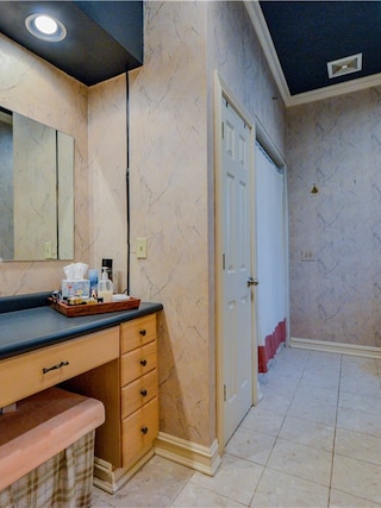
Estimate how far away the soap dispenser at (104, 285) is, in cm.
160.3
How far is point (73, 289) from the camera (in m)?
1.566
